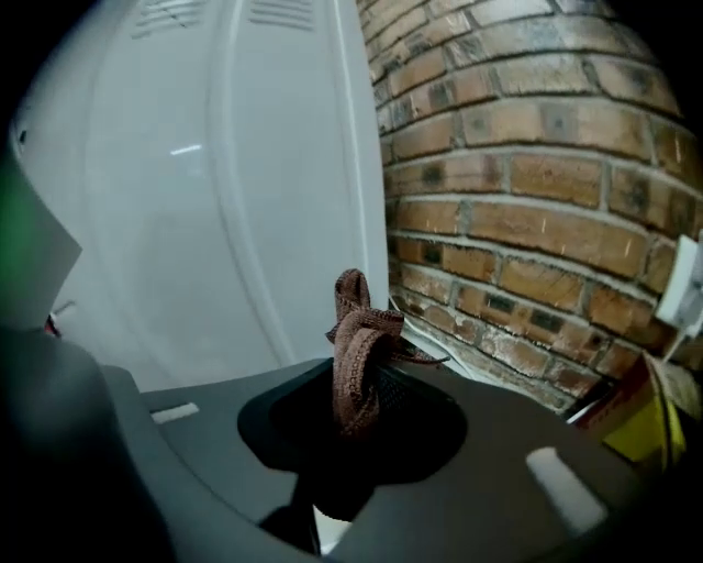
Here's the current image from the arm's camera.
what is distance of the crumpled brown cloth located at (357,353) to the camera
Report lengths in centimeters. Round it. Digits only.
9

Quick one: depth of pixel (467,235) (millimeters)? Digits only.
208

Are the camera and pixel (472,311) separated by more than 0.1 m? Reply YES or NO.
YES.

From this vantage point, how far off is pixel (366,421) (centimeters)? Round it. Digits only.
8

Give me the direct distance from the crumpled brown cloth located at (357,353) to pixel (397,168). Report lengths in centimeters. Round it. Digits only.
31

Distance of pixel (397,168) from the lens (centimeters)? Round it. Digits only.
26

